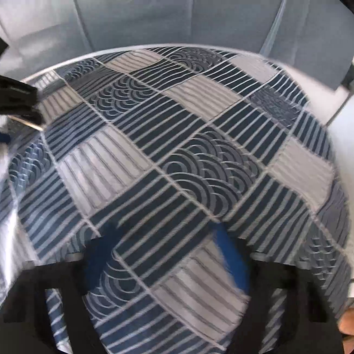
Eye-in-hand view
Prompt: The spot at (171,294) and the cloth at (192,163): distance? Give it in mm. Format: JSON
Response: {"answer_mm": 111}

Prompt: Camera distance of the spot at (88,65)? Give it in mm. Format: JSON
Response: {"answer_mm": 238}

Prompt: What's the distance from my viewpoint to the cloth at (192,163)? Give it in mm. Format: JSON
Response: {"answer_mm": 150}

